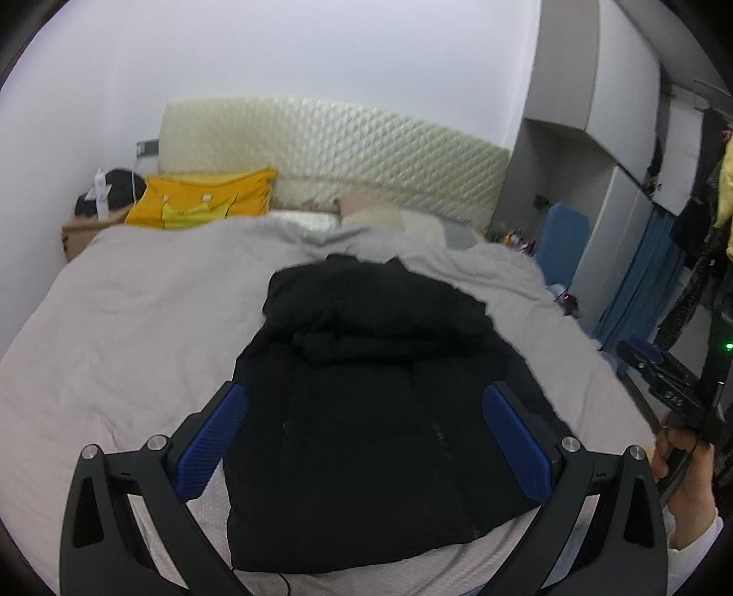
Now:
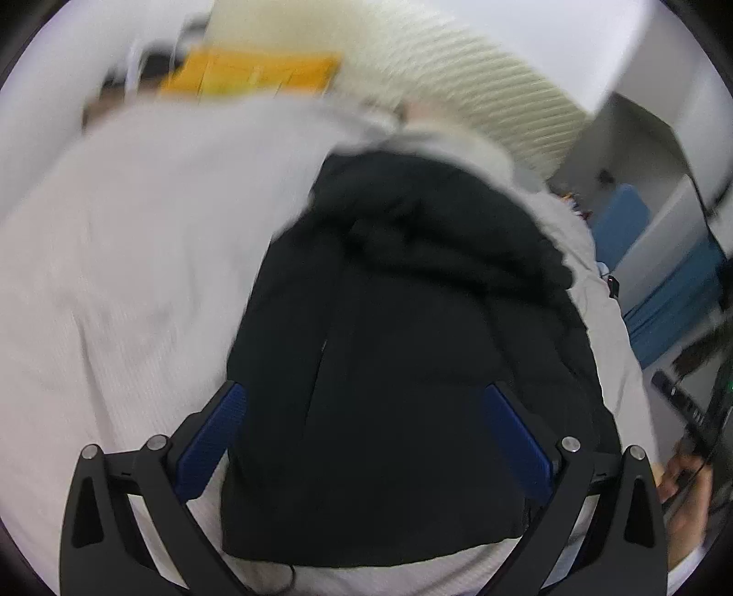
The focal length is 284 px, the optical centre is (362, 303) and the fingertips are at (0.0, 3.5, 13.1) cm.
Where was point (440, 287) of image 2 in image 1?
[366, 368]
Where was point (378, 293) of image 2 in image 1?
[317, 383]
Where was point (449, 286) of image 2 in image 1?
[373, 365]
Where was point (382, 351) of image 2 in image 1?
[324, 424]
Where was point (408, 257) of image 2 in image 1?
[335, 353]
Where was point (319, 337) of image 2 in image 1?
[279, 421]
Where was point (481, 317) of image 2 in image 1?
[407, 382]
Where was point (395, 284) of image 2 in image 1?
[329, 374]
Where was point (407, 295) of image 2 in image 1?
[339, 380]
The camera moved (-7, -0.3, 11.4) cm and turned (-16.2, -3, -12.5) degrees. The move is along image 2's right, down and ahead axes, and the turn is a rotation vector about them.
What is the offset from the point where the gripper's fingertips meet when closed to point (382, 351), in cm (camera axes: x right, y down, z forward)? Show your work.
Match in image 1: (324, 424)
Lens distortion: too large to triangulate
Estimated depth ≈ 24.4 cm
Right of the camera = (x − centre x) × depth ÷ focal length = (382 − 362) × 24.4 ÷ 284 = 1.7 cm
Down from the camera = (y − centre y) × depth ÷ focal length = (351 − 303) × 24.4 ÷ 284 = 4.1 cm
Offset = (right, down, depth) − fingertips = (1.7, 4.1, 24.4) − (0.0, 3.5, 13.1) = (1.7, 0.6, 11.3) cm
Would the fingertips close on that exact spot? no
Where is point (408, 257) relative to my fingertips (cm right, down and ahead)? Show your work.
Match in image 1: (335, 353)
Lens distortion: small
With the camera's turn undone = (335, 353) rotated by (16.2, 3, 12.5) degrees = (349, 267)
Shift in x = 349 − 408 = -59 px
Pixels from centre = 349 − 362 = -13 px
Depth = (focal length × move right − pixels from centre × move ahead) ÷ shift = (284 × (-7) − (-13) × 11.4) ÷ (-59) = (-1988 − (-148.2)) ÷ (-59) = -1839.8 ÷ (-59) = 31.2 cm
Right of the camera = (x − centre x) × depth ÷ focal length = (408 − 362) × 31.2 ÷ 284 = 5.1 cm
Down from the camera = (y − centre y) × depth ÷ focal length = (257 − 303) × 31.2 ÷ 284 = -5.1 cm
Offset = (right, down, depth) − fingertips = (5.1, -5.1, 31.2) − (0.0, 3.5, 13.1) = (5.1, -8.6, 18.1) cm
Would the fingertips close on that exact spot? no
